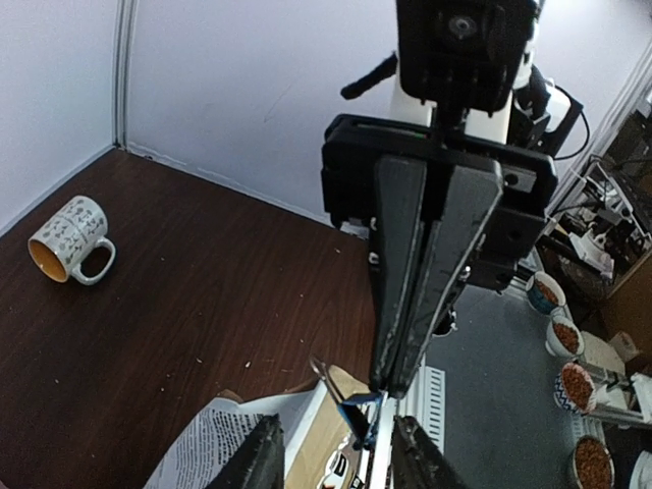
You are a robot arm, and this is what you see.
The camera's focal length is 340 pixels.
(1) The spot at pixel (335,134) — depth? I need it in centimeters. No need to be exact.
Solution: Its depth is about 14 cm.
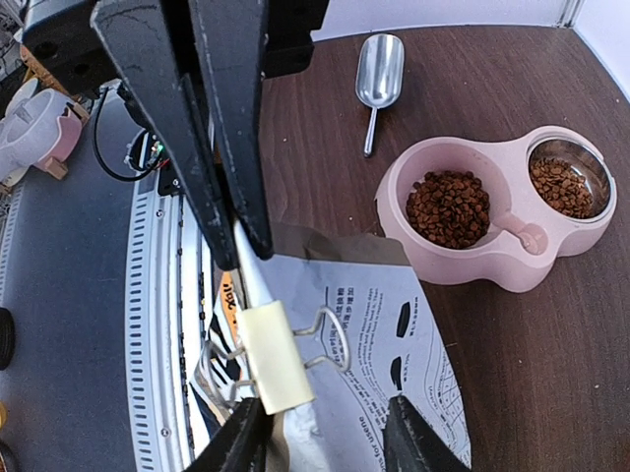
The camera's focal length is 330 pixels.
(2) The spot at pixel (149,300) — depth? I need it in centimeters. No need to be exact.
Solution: Its depth is about 37 cm.
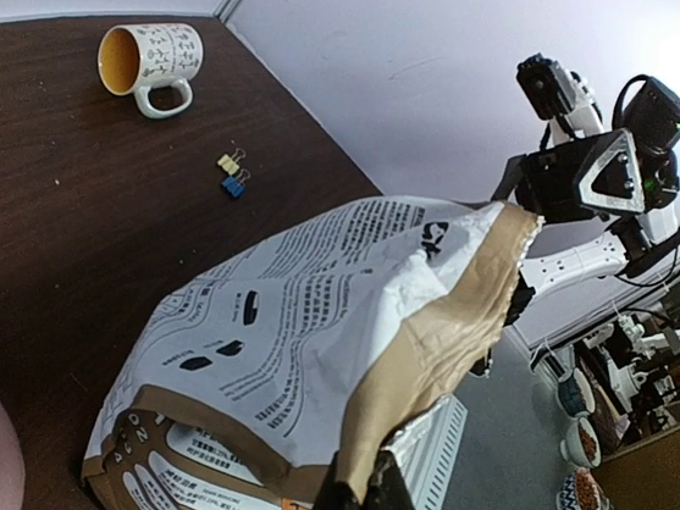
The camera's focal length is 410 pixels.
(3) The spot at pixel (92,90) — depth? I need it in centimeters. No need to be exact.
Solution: Its depth is about 42 cm.
